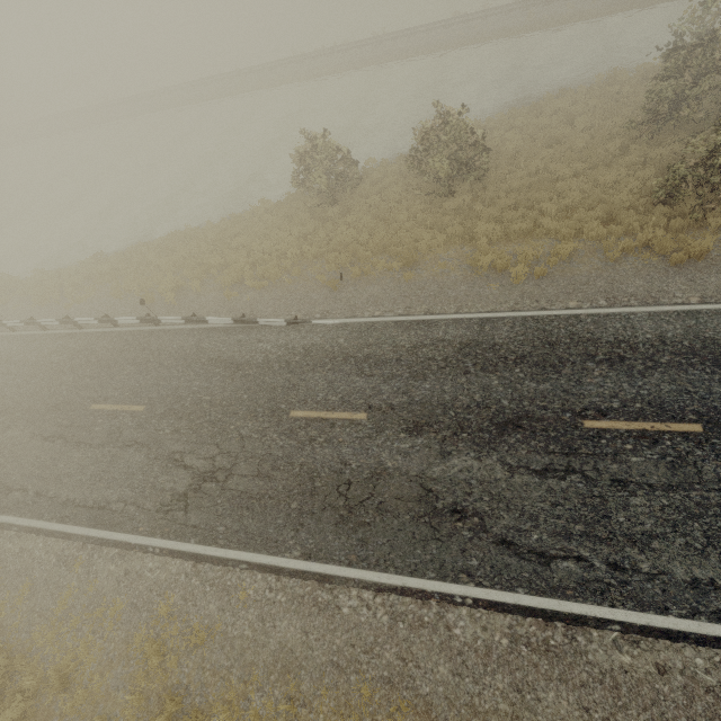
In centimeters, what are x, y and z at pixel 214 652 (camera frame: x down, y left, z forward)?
(607, 303, 748)

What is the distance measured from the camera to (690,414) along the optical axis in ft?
26.0

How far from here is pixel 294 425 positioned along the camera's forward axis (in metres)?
10.0

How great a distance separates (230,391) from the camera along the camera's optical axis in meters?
11.3

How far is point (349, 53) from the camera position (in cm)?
3058

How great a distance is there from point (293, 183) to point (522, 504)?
1574 cm

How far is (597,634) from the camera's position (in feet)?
20.8

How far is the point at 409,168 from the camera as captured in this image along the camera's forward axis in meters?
15.1

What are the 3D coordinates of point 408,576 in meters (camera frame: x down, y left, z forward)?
(4.42, -0.98, 7.38)

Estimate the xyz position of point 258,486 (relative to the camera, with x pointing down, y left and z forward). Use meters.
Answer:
(3.21, 2.60, 9.20)

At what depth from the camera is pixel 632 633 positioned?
20.5ft

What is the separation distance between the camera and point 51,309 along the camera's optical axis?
17.2 metres

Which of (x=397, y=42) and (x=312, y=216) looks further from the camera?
(x=397, y=42)

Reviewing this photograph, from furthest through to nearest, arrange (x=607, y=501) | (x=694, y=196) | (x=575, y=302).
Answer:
(x=694, y=196)
(x=575, y=302)
(x=607, y=501)

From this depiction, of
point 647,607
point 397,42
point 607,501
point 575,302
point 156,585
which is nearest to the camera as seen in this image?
point 647,607

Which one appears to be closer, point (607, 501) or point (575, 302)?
point (607, 501)

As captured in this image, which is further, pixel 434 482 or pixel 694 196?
pixel 694 196

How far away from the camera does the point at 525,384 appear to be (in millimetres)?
9203

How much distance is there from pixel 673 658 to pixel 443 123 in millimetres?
15497
